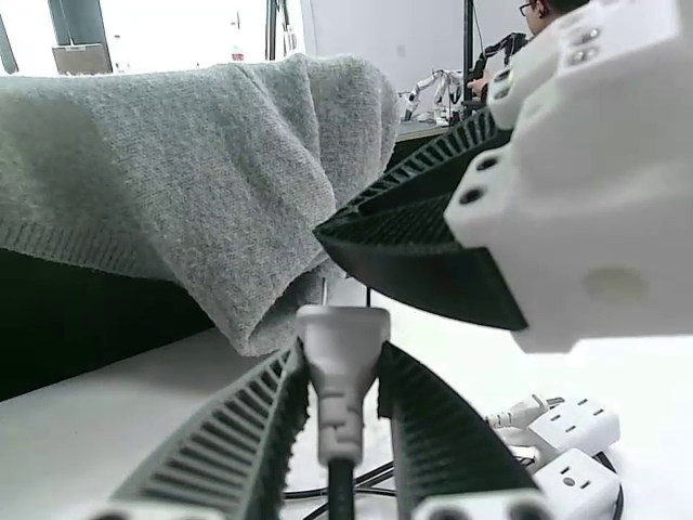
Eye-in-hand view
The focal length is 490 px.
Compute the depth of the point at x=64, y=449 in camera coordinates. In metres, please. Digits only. 0.299
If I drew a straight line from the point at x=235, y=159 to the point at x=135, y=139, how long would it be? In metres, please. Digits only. 0.064
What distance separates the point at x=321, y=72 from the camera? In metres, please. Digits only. 0.387
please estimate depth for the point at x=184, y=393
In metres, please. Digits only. 0.339
